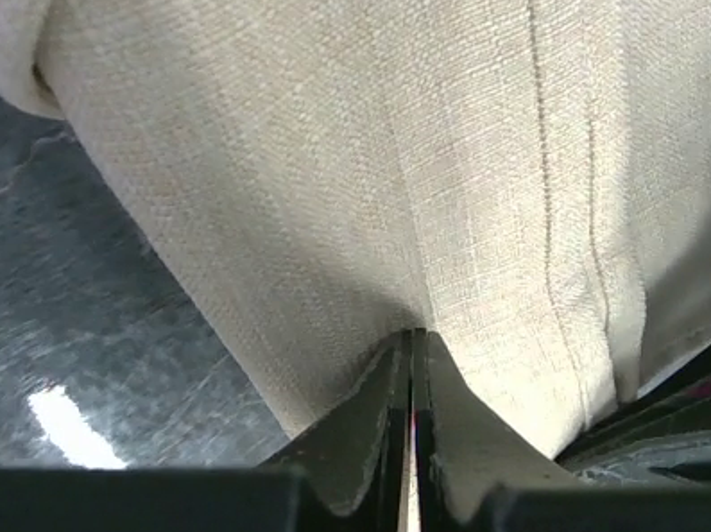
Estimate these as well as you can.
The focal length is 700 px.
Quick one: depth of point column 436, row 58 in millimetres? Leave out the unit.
120
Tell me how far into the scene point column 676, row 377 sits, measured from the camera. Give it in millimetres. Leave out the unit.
183
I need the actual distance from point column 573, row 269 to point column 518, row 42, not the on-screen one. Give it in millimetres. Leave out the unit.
57
